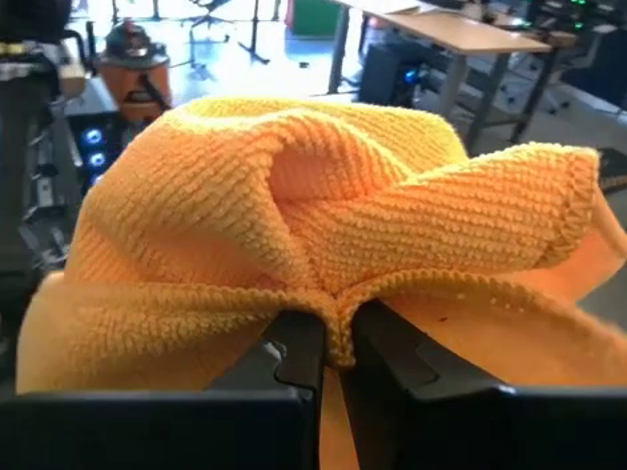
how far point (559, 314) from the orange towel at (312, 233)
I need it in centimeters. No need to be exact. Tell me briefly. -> They're about 6 cm apart.
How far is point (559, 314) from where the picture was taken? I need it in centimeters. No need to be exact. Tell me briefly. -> I'd estimate 10 cm.
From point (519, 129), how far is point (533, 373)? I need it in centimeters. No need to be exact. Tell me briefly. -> About 378 cm, straight-line.
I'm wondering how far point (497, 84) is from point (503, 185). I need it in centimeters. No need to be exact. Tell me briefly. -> I'd say 325 cm.
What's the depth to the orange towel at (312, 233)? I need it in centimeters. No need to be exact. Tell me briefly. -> 9 cm, roughly.
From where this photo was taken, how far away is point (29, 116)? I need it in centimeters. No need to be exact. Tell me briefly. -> Approximately 51 cm.
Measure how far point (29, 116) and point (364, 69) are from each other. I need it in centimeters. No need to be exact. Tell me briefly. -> Roughly 340 cm.
